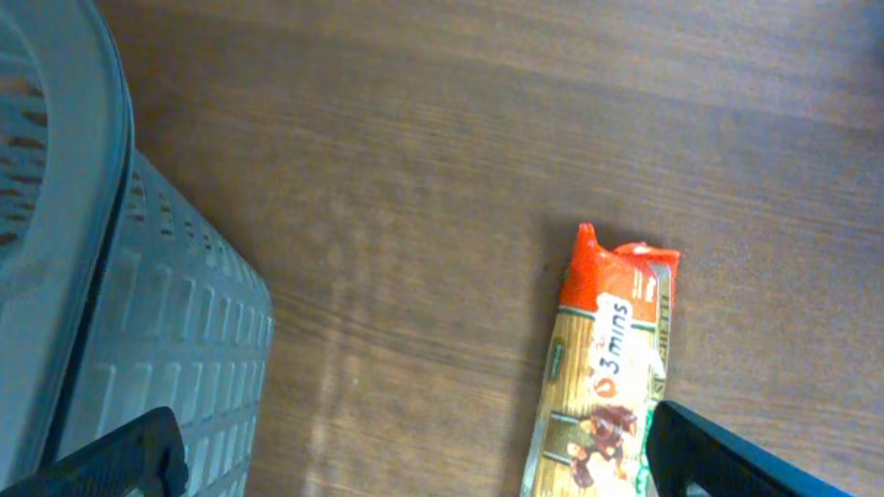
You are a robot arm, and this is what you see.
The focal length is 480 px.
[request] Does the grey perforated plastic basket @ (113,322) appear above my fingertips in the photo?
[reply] yes
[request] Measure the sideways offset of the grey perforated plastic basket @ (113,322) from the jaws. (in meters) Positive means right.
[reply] -0.096
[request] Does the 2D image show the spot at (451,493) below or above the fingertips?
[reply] below
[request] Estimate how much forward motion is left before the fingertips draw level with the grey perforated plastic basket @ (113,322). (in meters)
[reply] 0.054
